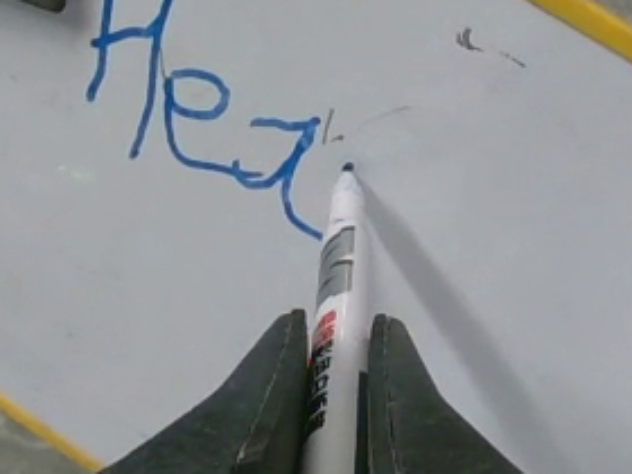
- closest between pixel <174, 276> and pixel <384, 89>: Pixel <384, 89>.
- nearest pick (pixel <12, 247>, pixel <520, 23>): Pixel <520, 23>.
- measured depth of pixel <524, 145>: 19 cm.
